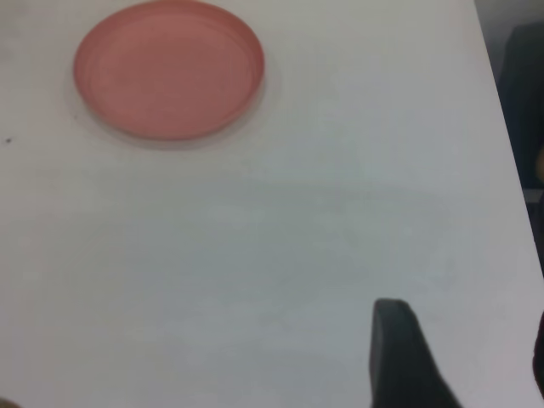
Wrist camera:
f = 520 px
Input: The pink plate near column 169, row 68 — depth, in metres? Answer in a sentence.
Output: I'd say 0.580 meters.
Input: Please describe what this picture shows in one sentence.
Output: A reddish-pink plate rests on a pale tabletop, with dark gripper fingers visible at the lower right.
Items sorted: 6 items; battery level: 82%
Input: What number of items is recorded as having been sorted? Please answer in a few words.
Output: 6 items
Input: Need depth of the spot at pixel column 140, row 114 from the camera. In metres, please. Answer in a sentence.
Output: I'd estimate 0.546 meters.
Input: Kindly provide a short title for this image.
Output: Plate on a Pale Table
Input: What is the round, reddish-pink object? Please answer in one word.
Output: Plate
